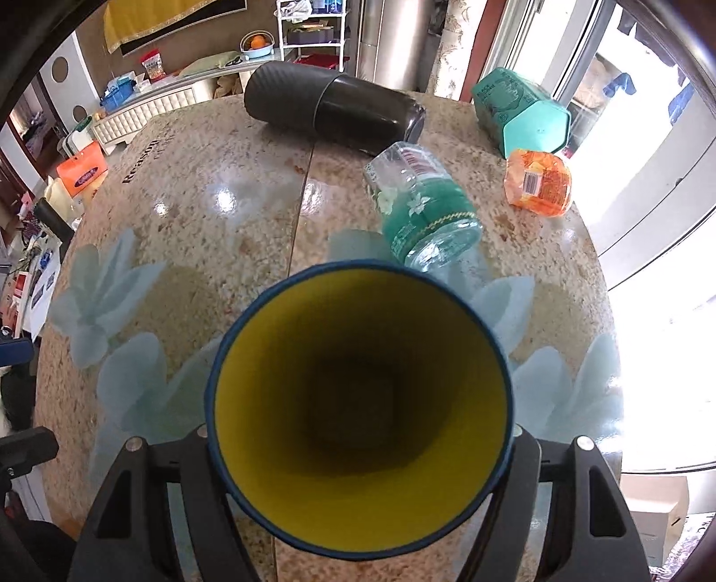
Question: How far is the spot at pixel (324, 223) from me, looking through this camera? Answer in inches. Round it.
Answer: 8 inches

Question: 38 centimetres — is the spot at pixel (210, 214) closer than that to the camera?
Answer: Yes

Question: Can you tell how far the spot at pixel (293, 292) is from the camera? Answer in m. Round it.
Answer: 0.07 metres

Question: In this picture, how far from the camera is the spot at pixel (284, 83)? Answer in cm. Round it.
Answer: 19 centimetres

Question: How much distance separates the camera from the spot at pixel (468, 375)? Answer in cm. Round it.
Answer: 8 centimetres

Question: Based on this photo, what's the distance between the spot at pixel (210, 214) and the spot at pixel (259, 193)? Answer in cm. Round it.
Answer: 5 centimetres

